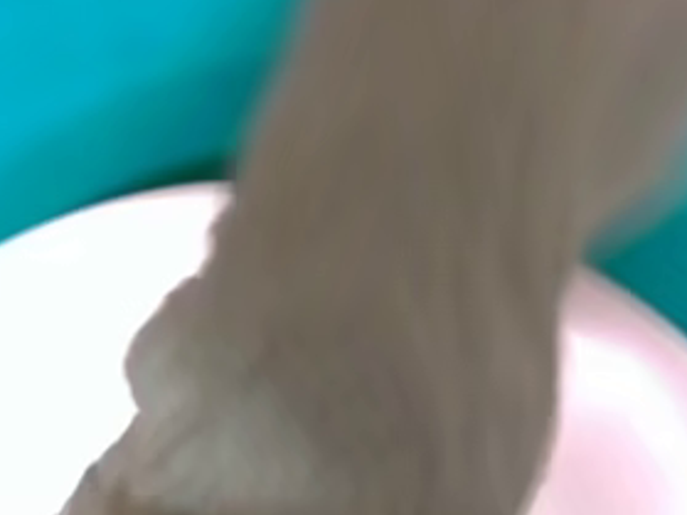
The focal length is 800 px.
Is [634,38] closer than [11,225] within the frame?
Yes

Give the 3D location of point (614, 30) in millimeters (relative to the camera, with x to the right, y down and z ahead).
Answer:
(38, -31, 111)

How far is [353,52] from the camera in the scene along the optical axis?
0.361 feet

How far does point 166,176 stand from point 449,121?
55 millimetres

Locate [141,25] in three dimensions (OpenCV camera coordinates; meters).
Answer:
(-0.033, -0.038, 0.136)

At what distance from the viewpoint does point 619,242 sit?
0.426 ft

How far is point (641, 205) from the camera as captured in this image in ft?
0.419

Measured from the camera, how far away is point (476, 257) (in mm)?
108

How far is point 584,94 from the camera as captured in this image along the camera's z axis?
112 mm

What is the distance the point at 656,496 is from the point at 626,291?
0.116 ft

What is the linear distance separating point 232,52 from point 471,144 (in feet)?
0.155

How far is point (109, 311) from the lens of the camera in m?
0.136

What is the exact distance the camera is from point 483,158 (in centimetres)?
10.8

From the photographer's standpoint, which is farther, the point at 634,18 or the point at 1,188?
the point at 1,188

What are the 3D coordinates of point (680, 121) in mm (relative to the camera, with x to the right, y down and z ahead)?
(52, -21, 120)

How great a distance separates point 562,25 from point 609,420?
0.064 metres

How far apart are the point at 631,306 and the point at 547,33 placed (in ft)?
0.144

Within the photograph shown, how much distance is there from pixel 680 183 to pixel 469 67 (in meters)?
0.044

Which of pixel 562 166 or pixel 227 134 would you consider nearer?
pixel 562 166

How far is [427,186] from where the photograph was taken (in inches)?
4.23

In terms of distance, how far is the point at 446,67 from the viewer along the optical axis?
0.108 metres
